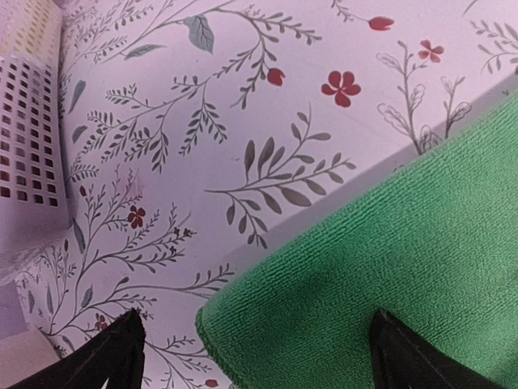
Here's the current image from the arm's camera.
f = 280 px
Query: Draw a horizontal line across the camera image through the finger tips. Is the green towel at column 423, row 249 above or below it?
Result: Above
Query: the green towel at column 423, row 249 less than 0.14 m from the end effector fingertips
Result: Yep
